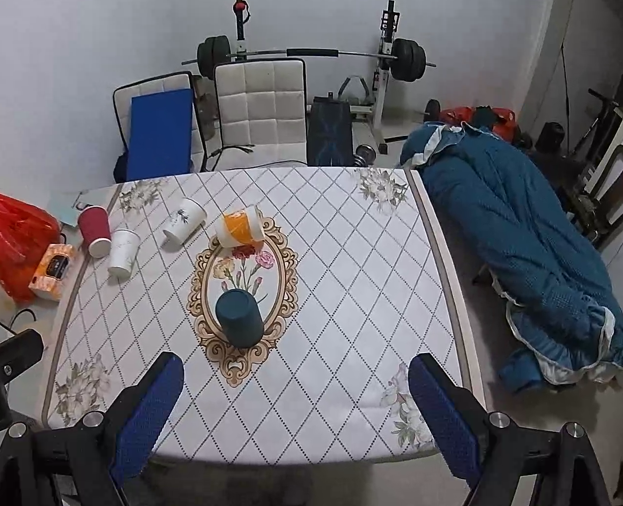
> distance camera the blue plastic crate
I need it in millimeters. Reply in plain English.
I can't spot any blue plastic crate.
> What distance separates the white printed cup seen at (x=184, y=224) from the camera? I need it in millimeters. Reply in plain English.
The white printed cup seen at (x=184, y=224) sits about 612 mm away.
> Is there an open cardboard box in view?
No
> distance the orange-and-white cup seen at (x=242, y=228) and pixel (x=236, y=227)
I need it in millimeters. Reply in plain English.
12 mm
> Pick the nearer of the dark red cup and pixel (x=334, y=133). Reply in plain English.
the dark red cup
